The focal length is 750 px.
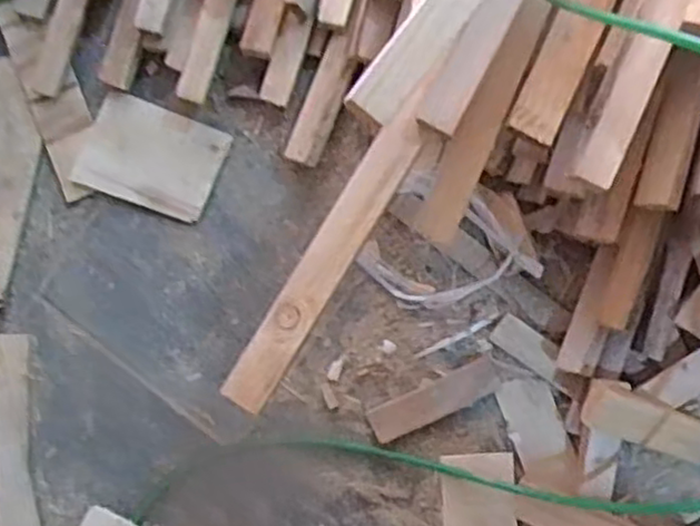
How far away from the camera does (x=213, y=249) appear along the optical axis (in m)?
0.853

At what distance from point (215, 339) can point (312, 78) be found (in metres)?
0.312

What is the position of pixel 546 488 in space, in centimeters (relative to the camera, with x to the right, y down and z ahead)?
(20.7, 23.7, 79.0)

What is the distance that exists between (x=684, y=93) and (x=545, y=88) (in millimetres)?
132

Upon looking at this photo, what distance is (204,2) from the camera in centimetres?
81.5

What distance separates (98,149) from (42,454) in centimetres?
35.1

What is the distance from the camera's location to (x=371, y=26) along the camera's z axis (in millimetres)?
792

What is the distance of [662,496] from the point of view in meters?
0.773

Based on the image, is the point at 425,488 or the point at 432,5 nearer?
the point at 432,5

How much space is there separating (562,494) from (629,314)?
20.0 centimetres

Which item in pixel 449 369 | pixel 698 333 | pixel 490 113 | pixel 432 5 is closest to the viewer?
pixel 432 5

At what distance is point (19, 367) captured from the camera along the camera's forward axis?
0.857 m

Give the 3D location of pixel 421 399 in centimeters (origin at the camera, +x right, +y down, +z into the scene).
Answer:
(7.7, 14.8, 81.4)

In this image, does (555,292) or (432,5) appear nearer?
(432,5)

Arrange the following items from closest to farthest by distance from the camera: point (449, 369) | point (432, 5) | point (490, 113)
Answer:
point (432, 5) → point (490, 113) → point (449, 369)

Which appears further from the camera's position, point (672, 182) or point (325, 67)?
point (325, 67)

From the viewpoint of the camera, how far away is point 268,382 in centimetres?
63.0

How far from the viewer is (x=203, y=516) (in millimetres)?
840

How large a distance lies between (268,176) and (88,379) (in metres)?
0.308

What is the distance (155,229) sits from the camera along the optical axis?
86.1 cm

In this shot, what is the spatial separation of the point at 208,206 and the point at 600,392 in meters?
0.462

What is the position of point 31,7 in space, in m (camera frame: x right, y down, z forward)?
(-0.364, -0.292, 0.858)

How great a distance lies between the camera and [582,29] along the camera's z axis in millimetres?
657
